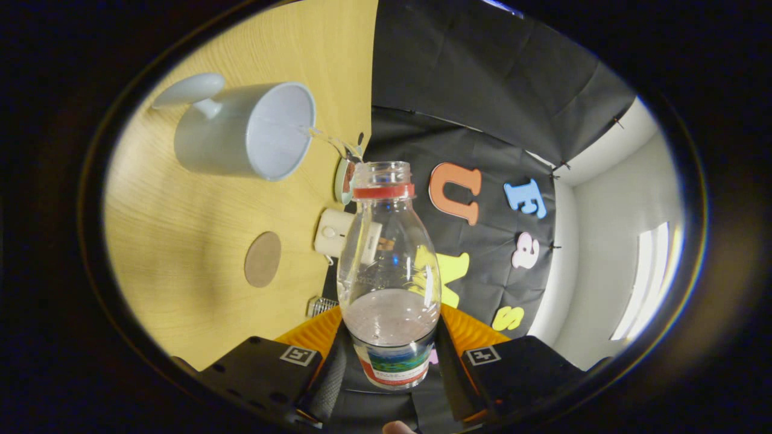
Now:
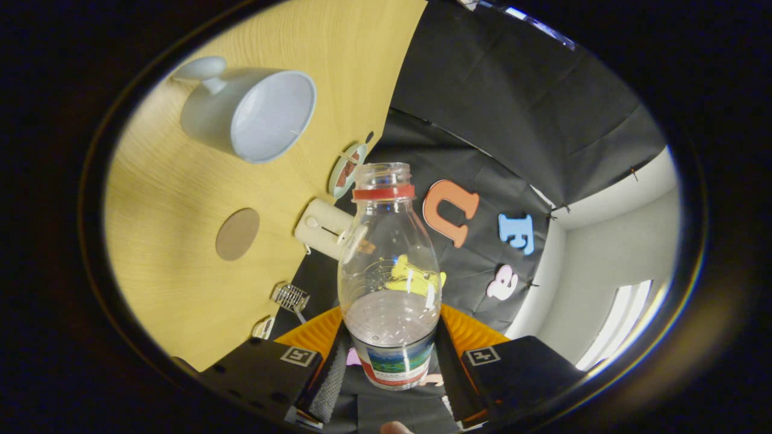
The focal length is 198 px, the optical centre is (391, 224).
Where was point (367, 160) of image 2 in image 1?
[364, 159]
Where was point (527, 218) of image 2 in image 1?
[531, 182]
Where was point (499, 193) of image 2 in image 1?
[498, 164]
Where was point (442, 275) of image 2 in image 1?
[464, 257]
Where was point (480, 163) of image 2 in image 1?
[472, 140]
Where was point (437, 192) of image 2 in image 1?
[439, 176]
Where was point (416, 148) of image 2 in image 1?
[408, 139]
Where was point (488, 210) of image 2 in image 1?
[492, 182]
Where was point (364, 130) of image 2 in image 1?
[354, 132]
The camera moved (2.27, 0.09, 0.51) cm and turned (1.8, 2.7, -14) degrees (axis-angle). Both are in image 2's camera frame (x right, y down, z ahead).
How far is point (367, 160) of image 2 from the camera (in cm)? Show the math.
In image 1: (364, 159)
Lens distortion: too large to triangulate
Depth by eye ≈ 84.4 cm
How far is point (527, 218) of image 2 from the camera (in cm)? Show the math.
In image 1: (531, 182)
Lens distortion: too large to triangulate
Depth by eye ≈ 114.2 cm
